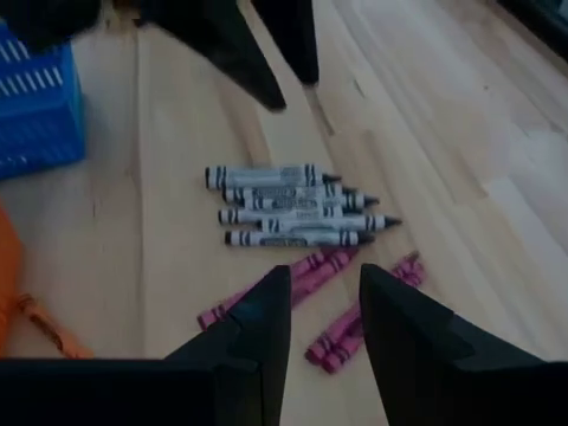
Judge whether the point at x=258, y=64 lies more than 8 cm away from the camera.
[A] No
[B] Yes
B
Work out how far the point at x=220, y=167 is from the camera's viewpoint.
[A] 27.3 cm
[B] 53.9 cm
A
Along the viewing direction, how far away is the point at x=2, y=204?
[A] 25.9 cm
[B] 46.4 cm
A
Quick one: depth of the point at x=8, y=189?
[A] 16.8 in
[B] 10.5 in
B
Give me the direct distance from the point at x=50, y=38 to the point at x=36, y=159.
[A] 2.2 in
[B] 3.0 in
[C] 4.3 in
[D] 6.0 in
D
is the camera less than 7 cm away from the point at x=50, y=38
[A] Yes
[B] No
B
